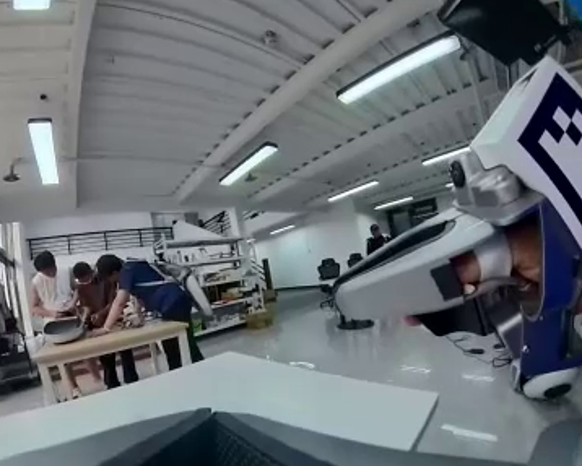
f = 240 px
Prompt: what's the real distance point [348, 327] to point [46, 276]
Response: It comes to 4.00m.

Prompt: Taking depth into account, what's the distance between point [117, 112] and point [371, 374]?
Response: Around 3.58m, point to point.

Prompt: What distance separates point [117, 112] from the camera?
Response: Roughly 2.04m.

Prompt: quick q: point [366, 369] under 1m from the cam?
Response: No

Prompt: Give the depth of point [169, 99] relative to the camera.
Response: Its depth is about 2.21m.

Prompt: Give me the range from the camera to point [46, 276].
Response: It's roughly 1.46m from the lens.

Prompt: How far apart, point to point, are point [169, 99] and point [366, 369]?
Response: Best guess: 3.30m.

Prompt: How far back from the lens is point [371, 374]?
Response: Its depth is about 2.14m.

